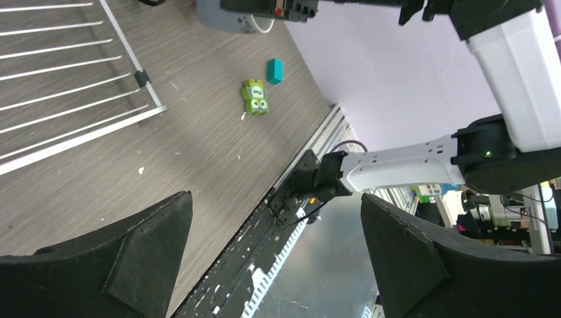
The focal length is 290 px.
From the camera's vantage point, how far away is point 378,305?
32.67 inches

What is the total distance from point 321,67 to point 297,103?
154mm

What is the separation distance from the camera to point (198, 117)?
506 mm

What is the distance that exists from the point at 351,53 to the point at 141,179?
0.579 metres

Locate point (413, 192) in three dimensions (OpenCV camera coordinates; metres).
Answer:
(0.539, 0.128, 1.156)

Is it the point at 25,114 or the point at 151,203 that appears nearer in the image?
the point at 25,114

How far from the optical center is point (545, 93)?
0.284 metres

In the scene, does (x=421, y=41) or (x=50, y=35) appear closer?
(x=50, y=35)

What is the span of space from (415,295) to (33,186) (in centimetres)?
41.3

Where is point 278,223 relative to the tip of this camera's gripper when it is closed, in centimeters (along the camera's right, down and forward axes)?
(-0.2, 11.3, 44.7)

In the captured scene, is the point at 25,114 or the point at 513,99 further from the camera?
the point at 25,114

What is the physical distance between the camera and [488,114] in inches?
26.29

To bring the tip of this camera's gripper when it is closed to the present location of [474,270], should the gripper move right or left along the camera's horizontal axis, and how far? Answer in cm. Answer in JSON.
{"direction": "right", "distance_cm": 4.4}

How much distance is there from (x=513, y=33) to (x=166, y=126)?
446 mm

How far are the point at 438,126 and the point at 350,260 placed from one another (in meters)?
0.424

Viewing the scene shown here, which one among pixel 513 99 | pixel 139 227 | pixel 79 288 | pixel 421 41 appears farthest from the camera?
pixel 421 41

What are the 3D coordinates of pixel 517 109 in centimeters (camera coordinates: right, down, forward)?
(25.7, -5.5, 30.5)

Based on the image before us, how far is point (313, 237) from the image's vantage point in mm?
677

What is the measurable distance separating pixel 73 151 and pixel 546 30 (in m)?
0.520

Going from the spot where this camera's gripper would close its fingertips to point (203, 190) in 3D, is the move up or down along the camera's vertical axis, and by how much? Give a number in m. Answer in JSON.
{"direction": "down", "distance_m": 0.033}

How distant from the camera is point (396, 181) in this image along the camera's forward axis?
48.0 cm

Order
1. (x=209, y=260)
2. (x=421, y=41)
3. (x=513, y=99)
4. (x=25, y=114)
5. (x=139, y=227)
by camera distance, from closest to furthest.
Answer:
(x=139, y=227)
(x=513, y=99)
(x=25, y=114)
(x=209, y=260)
(x=421, y=41)

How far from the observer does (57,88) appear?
362 mm

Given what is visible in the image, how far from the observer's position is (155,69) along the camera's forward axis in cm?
46.0

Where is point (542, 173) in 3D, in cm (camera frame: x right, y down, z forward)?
(31.2, 1.5, 33.7)

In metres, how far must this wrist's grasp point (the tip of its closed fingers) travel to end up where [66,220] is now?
0.334

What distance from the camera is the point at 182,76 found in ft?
1.618
